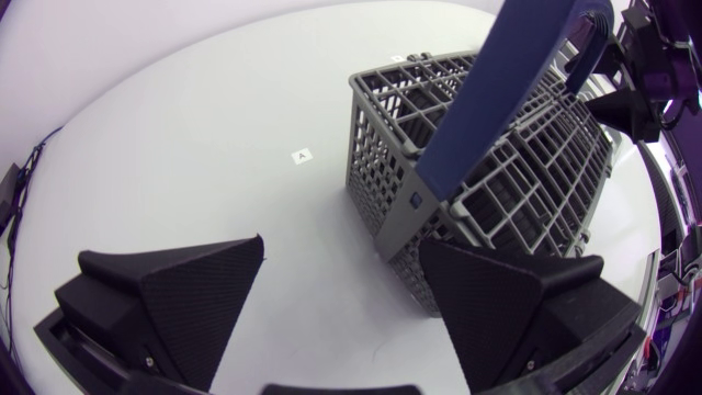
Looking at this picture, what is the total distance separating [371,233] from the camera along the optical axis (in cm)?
20.2

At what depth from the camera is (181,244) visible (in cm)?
19.0

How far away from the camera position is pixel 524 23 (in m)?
0.038

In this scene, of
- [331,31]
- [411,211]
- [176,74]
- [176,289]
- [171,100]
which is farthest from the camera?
[331,31]

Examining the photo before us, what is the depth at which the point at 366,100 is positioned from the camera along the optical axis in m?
0.122

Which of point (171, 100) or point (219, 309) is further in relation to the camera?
point (171, 100)

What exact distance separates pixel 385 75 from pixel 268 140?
0.527 feet

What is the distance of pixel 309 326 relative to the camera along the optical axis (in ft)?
0.542

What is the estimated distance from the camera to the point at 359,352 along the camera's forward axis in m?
0.155

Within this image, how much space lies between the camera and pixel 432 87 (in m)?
0.129

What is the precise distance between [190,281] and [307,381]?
153mm

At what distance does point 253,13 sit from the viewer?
0.419 meters

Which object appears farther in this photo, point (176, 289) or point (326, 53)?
point (326, 53)

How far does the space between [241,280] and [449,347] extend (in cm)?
17.6

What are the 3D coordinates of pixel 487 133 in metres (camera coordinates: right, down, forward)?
(0.042, -0.013, 0.062)

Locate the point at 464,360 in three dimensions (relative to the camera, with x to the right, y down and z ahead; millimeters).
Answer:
(43, 63, 62)

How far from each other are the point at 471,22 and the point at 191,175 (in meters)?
0.709
